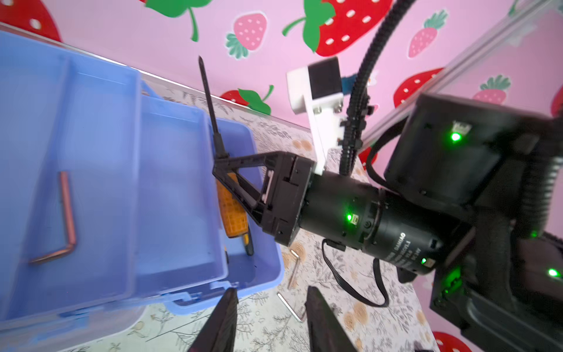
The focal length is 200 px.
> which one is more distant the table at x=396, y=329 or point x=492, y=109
The table at x=396, y=329, by depth.
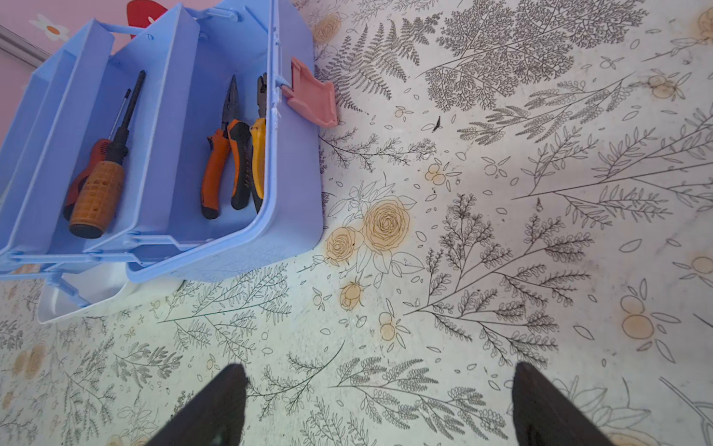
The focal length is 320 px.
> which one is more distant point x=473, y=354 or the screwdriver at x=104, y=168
The screwdriver at x=104, y=168, by depth.
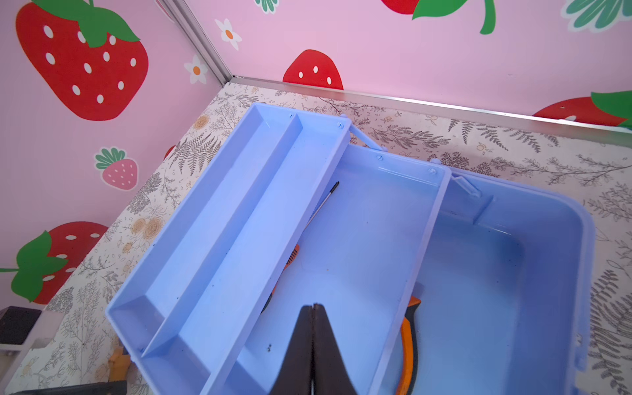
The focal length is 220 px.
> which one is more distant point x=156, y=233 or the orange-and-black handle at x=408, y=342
Point x=156, y=233, by depth.
